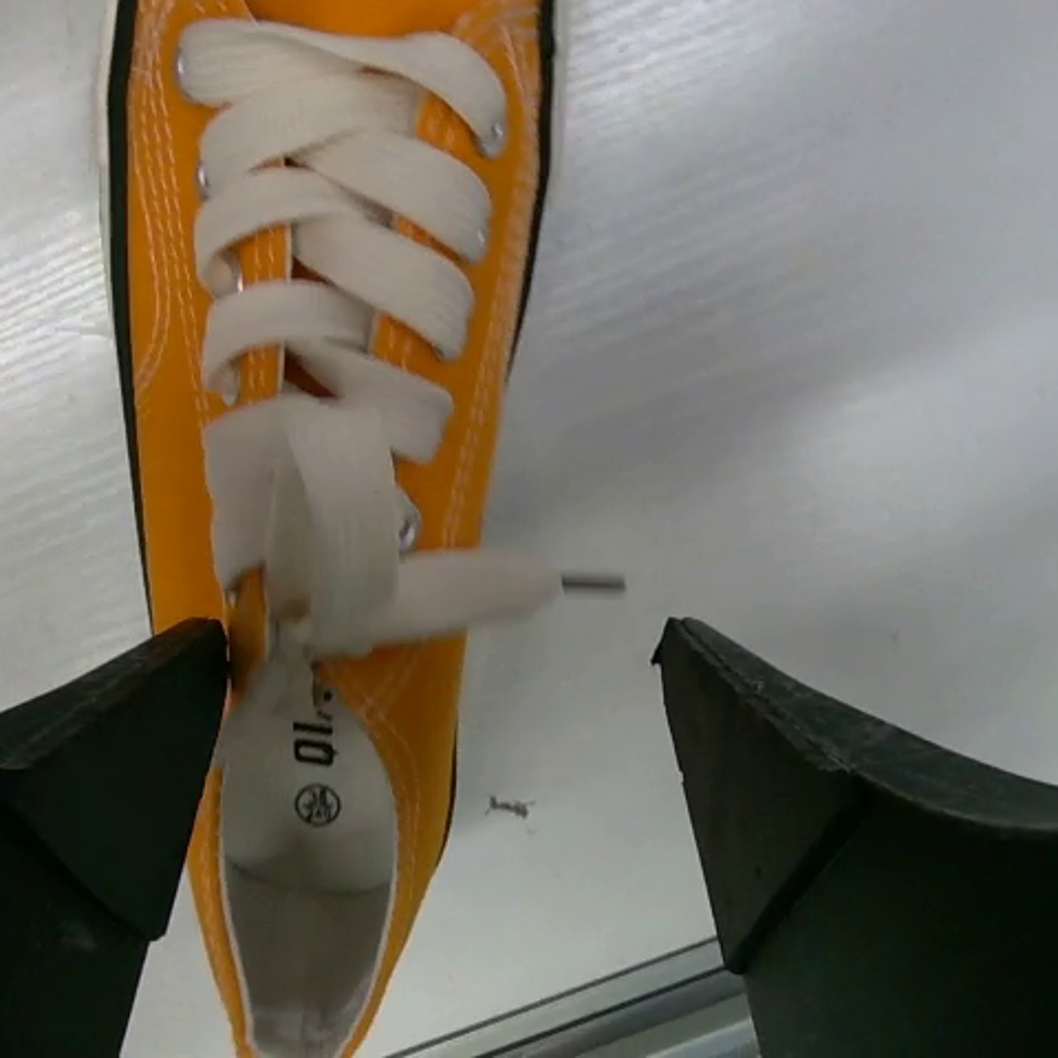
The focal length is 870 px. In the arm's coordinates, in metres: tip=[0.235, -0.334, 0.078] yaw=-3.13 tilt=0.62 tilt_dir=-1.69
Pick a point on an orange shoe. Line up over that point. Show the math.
Orange shoe: at (329, 164)
Where the gripper would land: (440, 627)
Offset right in the picture ≈ -0.016 m
Offset up in the picture ≈ 0.076 m
Picture right, in the arm's axes = (cos(yaw), sin(yaw)) = (cos(-3.13), sin(-3.13)) = (-1.000, -0.012)
Picture up, in the arm's axes = (-sin(yaw), cos(yaw)) = (0.012, -1.000)
Move = offset right × picture right + offset up × picture up = -0.016 × (-1.000, -0.012) + 0.076 × (0.012, -1.000) = (0.017, -0.076) m
New position = tip + move = (0.235, -0.334) + (0.017, -0.076) = (0.252, -0.410) m
Distance to move = √(0.017² + (-0.076)²) = 0.078 m
Lined up already (within 0.02 m)? 0.078 ≥ 0.02, so no
